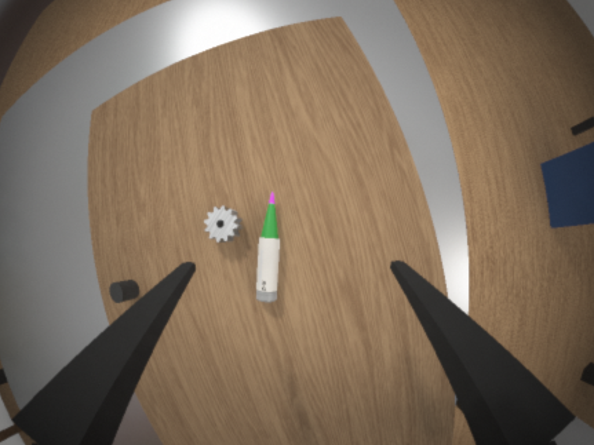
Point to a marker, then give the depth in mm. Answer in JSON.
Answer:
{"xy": [268, 256], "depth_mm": 193}

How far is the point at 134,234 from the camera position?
0.724ft

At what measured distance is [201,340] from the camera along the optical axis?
0.680ft

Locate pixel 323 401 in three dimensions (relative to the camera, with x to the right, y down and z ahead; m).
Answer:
(0.026, 0.174, 0.195)

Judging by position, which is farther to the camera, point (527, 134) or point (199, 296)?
point (527, 134)

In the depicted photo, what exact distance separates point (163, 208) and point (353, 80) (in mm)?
232

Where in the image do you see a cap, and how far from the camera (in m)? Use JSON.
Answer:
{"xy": [124, 291], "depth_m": 0.192}

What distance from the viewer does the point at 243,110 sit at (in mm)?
223

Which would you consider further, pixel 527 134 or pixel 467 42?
pixel 467 42

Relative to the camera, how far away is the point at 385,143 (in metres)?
0.211

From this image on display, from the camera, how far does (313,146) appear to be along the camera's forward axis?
215 mm

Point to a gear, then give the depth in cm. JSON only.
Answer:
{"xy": [229, 223], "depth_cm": 19.7}

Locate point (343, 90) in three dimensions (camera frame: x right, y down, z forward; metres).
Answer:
(0.047, -0.131, 0.218)

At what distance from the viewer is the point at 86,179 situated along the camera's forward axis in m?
0.233

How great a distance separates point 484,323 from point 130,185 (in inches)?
46.21

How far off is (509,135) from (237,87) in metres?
1.225

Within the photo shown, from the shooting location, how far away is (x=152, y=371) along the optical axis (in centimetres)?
20.7

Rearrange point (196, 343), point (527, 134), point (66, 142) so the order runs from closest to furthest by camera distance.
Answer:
point (196, 343) < point (66, 142) < point (527, 134)

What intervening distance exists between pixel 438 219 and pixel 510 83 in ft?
4.586

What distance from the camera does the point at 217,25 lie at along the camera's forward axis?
0.783 ft
